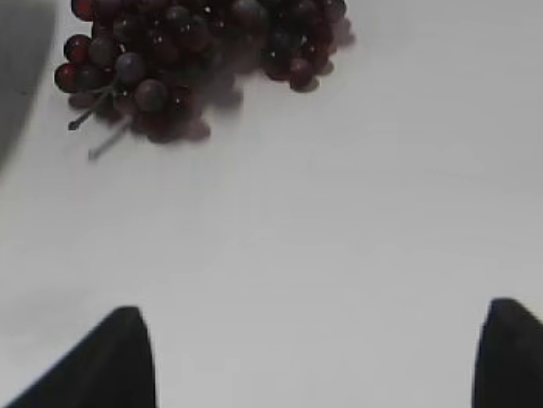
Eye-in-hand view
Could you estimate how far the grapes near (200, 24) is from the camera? Estimated at 390 mm.
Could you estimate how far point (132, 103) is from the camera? Estimated at 393 mm.
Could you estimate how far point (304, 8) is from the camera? Estimated at 416 mm.
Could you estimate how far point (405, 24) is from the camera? Estimated at 467 mm.
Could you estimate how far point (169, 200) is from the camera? Estimated at 386 mm.
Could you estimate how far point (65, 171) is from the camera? Estimated at 399 mm.
